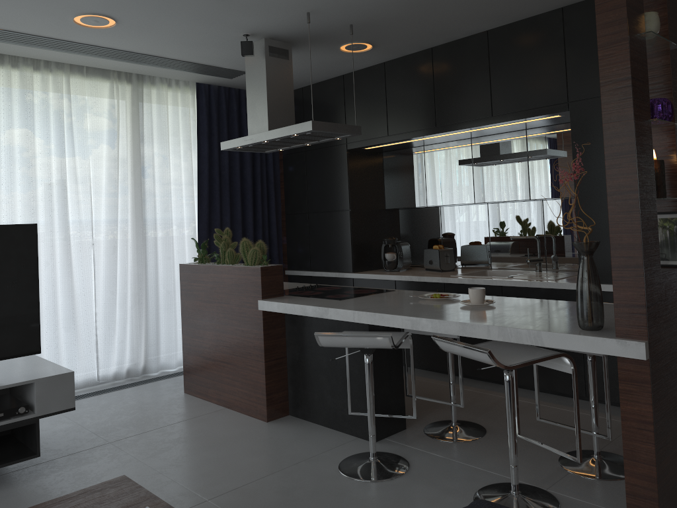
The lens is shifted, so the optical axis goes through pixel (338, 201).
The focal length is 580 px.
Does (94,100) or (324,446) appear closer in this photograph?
(324,446)

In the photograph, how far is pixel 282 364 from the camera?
3732 millimetres

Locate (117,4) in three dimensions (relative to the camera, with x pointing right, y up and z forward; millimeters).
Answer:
(-1293, 1154, 3413)

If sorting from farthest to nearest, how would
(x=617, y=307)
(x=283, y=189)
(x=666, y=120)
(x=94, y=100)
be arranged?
1. (x=283, y=189)
2. (x=94, y=100)
3. (x=666, y=120)
4. (x=617, y=307)

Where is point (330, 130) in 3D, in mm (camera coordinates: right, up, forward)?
(-49, 456, 3743)

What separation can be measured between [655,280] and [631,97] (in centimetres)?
66

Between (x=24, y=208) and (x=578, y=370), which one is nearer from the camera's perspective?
(x=578, y=370)

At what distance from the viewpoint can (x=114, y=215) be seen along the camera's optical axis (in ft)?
15.6

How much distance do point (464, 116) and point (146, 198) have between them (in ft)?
9.05

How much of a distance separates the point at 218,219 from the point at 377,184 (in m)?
1.51

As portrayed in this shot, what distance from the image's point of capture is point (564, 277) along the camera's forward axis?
4040 mm

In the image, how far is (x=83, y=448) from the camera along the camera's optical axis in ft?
10.9

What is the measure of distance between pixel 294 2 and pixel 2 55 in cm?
238

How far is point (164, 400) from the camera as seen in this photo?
4196 mm

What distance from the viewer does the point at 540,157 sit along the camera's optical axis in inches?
174

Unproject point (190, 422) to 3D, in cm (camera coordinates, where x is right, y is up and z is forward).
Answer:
(-94, -140, 370)

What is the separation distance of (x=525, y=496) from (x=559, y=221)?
8.24 feet

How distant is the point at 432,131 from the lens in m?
4.56

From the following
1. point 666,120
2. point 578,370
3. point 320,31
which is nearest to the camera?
point 666,120

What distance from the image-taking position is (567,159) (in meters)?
4.27

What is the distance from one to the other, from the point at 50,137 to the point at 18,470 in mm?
2452

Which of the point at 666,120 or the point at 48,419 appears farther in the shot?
the point at 48,419

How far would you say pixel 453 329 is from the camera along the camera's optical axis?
8.45 ft
